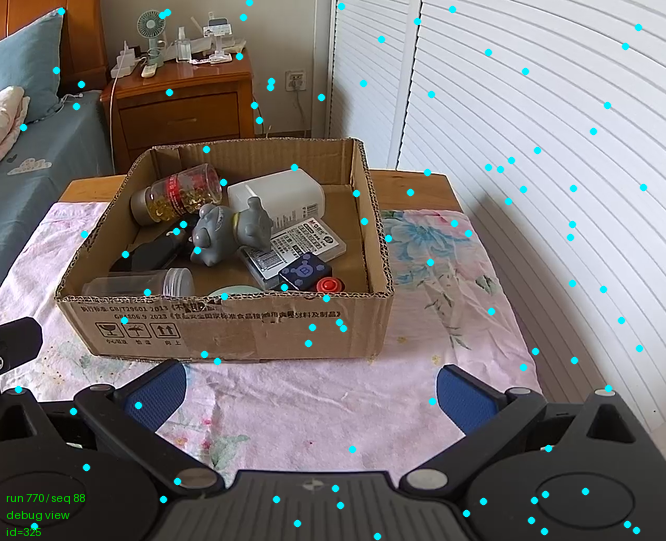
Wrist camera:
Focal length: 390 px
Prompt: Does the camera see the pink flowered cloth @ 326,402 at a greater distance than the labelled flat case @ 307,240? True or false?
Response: false

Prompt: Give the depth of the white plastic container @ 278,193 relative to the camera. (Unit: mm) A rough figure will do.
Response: 373 mm

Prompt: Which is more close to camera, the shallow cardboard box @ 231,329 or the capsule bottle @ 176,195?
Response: the shallow cardboard box

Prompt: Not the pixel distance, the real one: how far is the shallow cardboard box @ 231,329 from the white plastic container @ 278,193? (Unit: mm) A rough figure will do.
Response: 158 mm

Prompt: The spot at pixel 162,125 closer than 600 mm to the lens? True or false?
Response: false

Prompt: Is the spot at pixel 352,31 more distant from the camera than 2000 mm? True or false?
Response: false

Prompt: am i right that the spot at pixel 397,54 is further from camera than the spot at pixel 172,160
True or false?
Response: true

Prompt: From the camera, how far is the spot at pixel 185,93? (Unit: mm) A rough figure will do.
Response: 1014 mm

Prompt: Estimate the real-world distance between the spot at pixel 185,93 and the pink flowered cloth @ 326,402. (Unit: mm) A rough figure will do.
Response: 1053 mm

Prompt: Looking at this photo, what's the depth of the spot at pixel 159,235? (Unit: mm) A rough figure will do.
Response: 364 mm

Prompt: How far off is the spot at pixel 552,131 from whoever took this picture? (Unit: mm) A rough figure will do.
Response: 403 mm

